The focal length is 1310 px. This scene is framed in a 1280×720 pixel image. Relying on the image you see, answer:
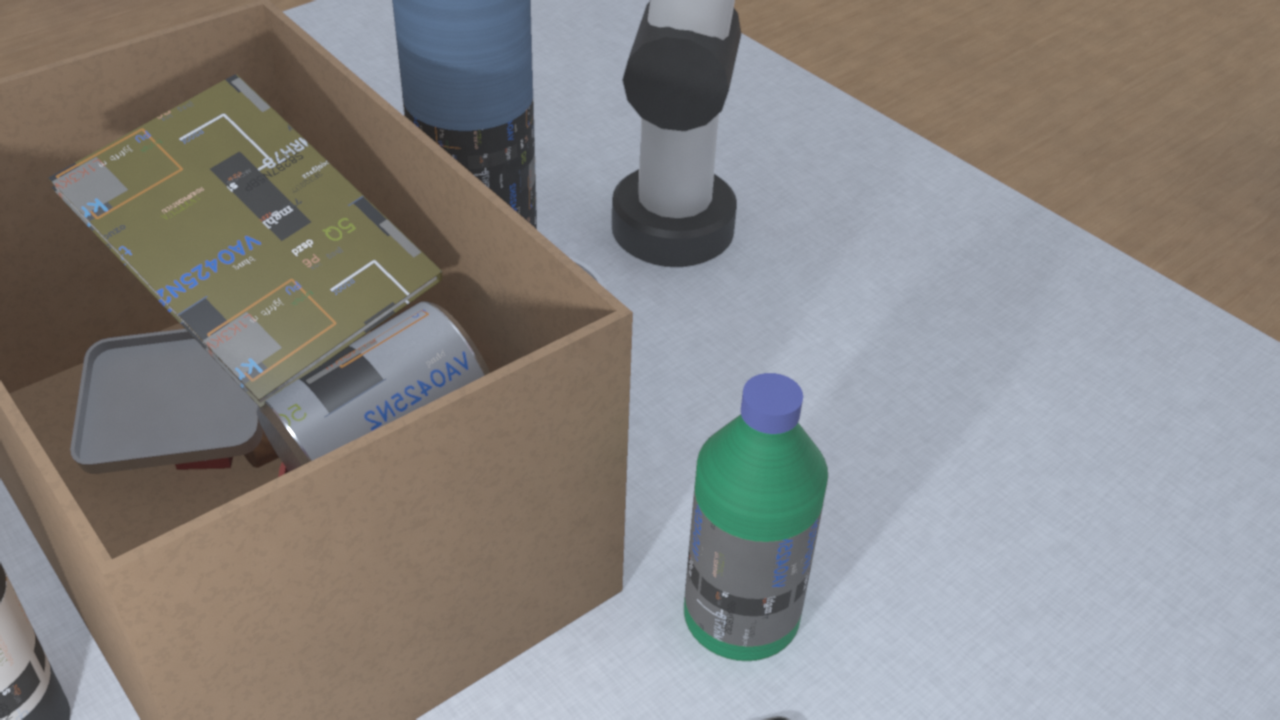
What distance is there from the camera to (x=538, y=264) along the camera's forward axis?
2.209 feet

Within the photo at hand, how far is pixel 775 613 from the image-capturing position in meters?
0.716

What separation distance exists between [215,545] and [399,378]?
0.167 meters

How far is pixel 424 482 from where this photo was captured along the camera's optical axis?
59.8 cm

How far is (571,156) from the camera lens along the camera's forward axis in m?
1.104

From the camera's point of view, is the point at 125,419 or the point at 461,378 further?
the point at 125,419

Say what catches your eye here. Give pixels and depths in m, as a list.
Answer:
- book [246,236]: 0.713 m
- bottle [754,525]: 0.662 m

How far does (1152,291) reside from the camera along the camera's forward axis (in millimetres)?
997

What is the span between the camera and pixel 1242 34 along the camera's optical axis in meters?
2.618

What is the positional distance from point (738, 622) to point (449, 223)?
276 mm

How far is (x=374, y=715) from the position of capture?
68.1cm

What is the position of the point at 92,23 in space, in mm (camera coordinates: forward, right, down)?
(2505, -1051, -646)

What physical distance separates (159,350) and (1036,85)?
1989mm

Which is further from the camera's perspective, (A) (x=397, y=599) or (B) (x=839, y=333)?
(B) (x=839, y=333)

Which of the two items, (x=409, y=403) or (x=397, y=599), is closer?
(x=397, y=599)

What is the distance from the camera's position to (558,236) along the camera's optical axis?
1023mm

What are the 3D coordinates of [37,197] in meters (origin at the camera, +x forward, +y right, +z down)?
(0.809, -0.373, -0.101)

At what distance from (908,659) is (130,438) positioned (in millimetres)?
486
